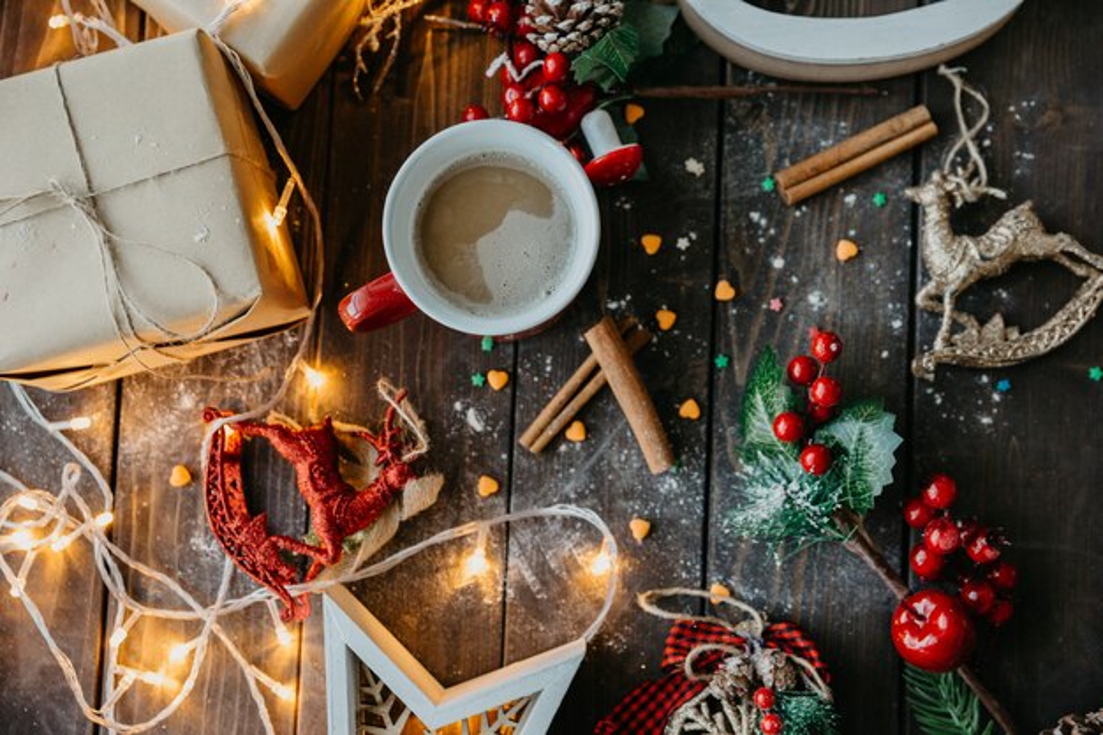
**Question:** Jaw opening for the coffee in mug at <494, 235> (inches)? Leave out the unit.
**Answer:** 2.8

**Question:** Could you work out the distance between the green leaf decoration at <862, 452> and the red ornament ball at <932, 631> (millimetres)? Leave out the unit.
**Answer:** 81

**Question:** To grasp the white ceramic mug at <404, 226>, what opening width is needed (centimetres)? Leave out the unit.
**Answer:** 9.3

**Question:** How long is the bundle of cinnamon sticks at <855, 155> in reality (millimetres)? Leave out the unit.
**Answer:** 77

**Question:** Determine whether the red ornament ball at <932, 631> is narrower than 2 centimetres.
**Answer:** No.

